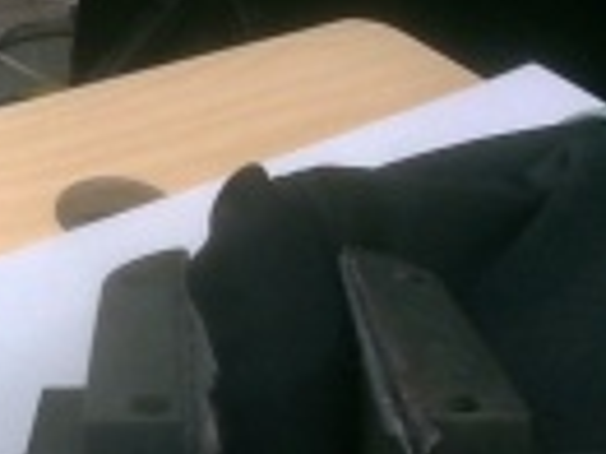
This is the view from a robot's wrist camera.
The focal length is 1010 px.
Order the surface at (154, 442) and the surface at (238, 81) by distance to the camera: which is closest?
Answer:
The surface at (154, 442)
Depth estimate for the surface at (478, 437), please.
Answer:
7.8 centimeters
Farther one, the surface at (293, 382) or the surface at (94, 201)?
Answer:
The surface at (94, 201)
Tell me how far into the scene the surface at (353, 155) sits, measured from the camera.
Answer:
41.6 centimeters
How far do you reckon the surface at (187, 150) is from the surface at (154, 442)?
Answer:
35.1 centimeters
